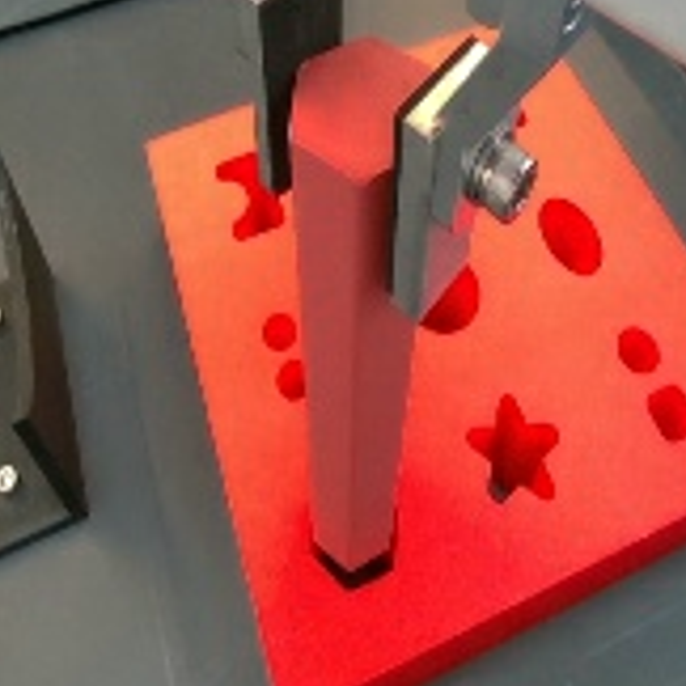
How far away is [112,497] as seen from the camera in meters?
0.314

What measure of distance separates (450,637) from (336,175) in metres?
0.159

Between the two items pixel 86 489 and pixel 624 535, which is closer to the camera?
pixel 624 535

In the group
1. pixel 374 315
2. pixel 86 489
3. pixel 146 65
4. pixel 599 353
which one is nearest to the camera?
pixel 374 315

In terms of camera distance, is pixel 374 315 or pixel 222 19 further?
pixel 222 19

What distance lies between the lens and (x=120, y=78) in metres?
0.436

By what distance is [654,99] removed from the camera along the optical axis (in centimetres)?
43.0

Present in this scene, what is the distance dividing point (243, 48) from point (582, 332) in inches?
8.19

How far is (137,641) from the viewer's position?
287 mm

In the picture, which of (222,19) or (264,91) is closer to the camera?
(264,91)

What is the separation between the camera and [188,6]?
467 millimetres

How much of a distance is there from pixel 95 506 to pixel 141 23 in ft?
0.893

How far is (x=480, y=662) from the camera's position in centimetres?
28.5

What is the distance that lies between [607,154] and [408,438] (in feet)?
0.536

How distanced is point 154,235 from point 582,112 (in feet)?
0.794

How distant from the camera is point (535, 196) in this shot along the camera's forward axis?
0.330 meters

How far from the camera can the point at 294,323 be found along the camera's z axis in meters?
0.299

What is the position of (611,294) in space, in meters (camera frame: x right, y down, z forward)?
(0.123, -0.017, 0.305)

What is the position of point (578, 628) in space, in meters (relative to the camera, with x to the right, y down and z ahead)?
(0.103, 0.094, 0.292)

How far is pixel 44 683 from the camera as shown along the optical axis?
278mm

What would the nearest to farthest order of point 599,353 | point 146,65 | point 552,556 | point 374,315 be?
point 374,315 → point 552,556 → point 599,353 → point 146,65

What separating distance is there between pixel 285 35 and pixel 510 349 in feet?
0.605

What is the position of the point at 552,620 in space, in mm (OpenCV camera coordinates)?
(92, 92, 293)
